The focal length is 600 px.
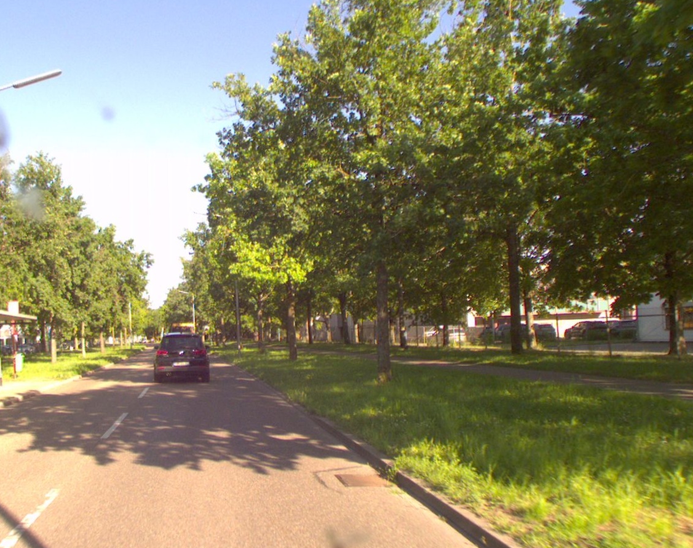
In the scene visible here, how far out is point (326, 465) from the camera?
7.02 m

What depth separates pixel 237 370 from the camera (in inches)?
1016

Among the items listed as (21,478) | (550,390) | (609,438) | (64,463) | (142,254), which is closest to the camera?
(21,478)

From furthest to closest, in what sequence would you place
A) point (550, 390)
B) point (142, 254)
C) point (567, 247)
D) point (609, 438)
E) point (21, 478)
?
point (142, 254) → point (567, 247) → point (550, 390) → point (609, 438) → point (21, 478)

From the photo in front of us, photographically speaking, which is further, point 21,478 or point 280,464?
point 280,464

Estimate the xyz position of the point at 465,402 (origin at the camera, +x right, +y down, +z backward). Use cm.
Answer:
(201, 235, -1167)

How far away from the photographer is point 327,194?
594 inches

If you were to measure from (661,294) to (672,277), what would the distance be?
1184 millimetres

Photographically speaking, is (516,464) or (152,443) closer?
(516,464)

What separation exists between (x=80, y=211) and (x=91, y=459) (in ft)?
89.8

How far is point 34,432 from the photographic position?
910cm

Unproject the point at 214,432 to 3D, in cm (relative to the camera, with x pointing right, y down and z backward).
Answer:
(-212, 247, -913)

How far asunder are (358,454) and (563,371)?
11724 millimetres

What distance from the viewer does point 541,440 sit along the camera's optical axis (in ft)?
24.7

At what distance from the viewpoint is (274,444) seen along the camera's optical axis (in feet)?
26.6

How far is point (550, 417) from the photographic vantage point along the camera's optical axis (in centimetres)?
993

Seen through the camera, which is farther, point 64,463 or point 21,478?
point 64,463

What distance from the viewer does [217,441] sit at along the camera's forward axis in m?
8.22

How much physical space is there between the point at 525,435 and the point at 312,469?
3255 millimetres

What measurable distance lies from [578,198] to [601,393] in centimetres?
484

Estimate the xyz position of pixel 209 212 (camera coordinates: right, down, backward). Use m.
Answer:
(-6.98, -3.07, -29.30)

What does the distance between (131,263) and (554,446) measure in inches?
1982

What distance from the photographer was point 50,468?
627 cm
